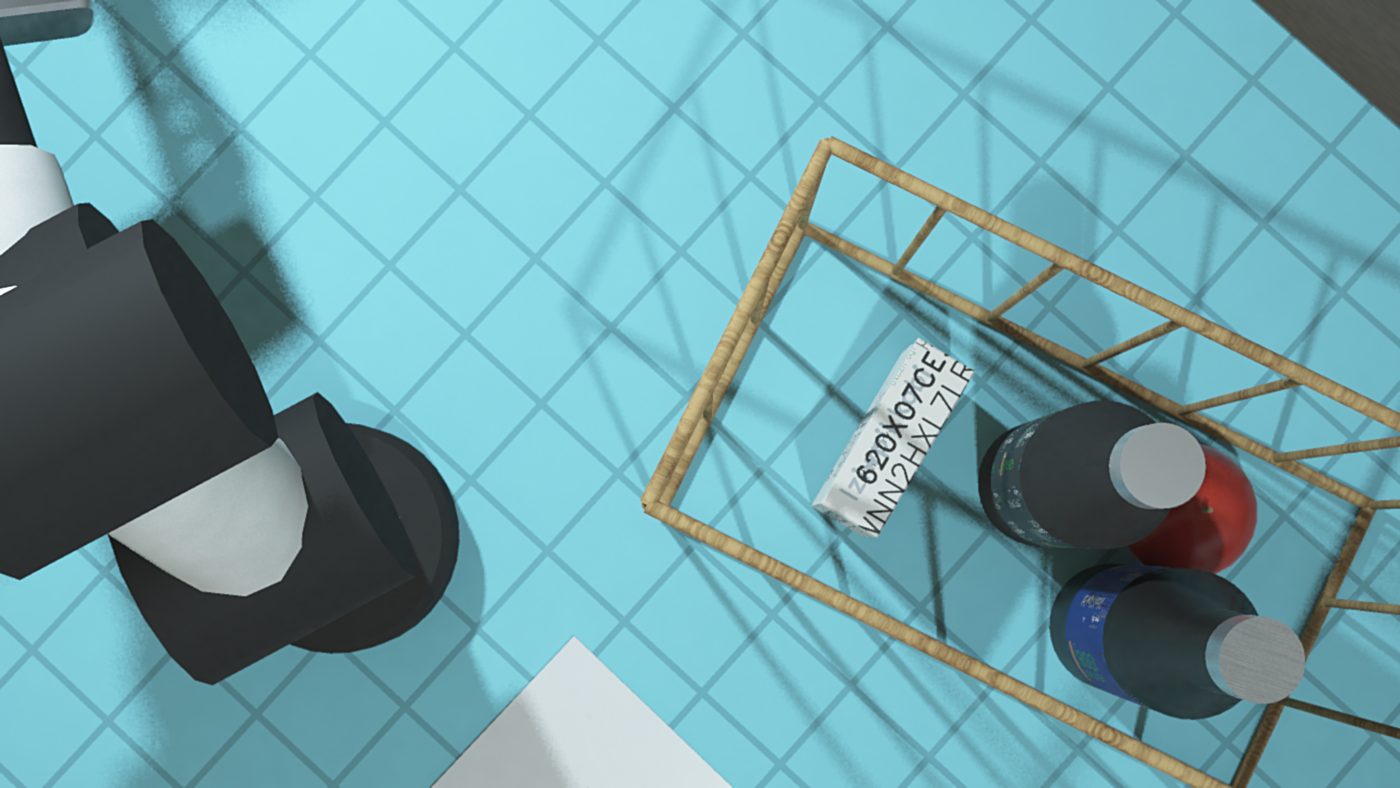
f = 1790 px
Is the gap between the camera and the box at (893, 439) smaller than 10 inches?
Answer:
nope
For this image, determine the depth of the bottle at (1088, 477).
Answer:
26.8 inches
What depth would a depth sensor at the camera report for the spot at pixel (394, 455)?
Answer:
32.6 inches
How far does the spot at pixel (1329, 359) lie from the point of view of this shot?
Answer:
34.1 inches
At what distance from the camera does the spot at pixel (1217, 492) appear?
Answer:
31.6 inches
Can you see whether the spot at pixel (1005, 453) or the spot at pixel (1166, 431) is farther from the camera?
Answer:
the spot at pixel (1005, 453)
